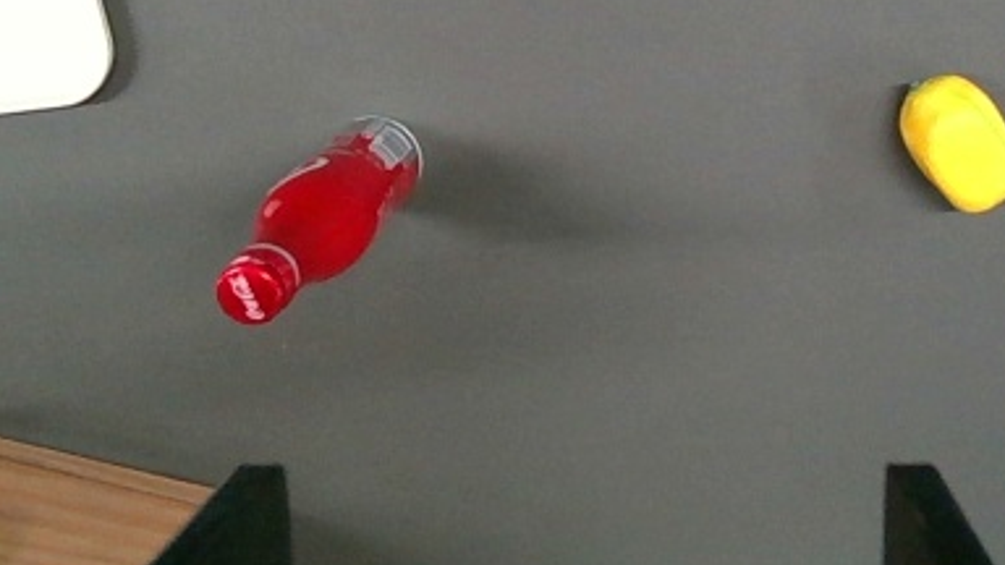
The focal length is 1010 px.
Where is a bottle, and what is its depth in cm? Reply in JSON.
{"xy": [325, 207], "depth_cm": 46.6}
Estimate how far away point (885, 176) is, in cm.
57.7
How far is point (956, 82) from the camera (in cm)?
54.5
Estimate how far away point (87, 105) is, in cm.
56.6
